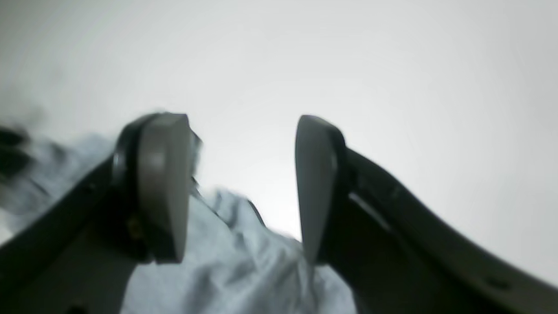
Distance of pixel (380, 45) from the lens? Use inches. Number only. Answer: 15.0
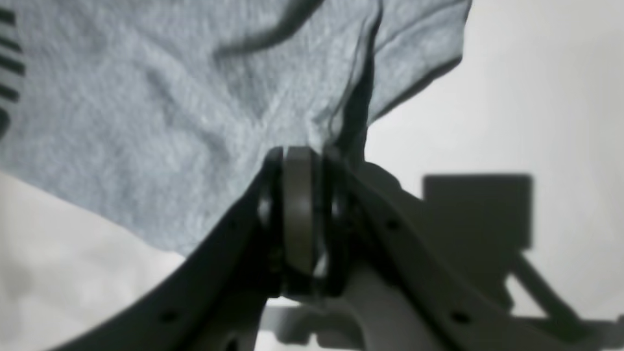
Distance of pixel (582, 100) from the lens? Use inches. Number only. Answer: 5.6
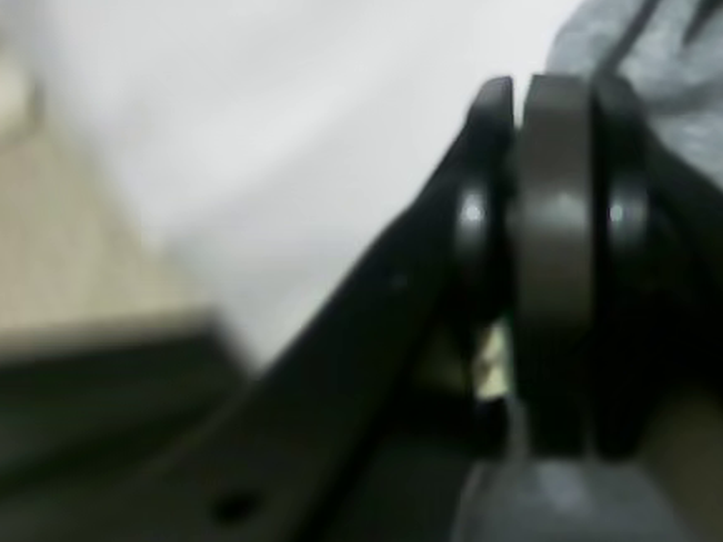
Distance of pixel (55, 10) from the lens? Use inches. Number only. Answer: 11.3
